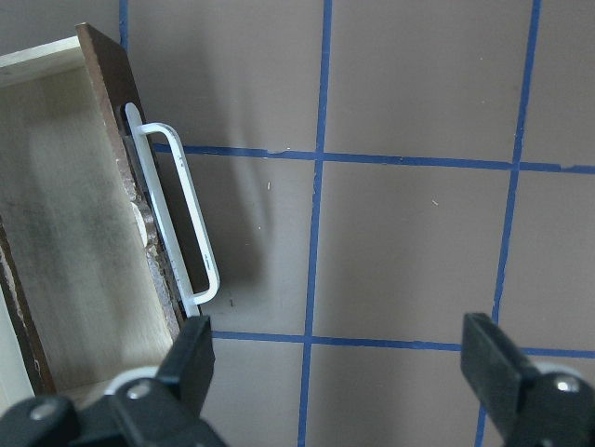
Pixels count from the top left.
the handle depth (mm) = 366
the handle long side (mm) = 160
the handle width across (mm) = 38
